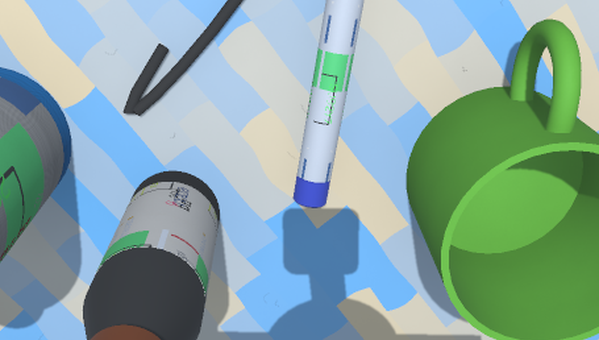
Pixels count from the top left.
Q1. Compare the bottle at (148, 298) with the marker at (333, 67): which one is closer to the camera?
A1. the bottle

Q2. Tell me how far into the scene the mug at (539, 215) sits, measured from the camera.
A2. 36.9 centimetres

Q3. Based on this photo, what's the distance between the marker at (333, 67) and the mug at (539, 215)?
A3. 12.8 centimetres

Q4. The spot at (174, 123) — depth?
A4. 35.2 centimetres

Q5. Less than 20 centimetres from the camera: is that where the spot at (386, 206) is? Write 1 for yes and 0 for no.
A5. 0

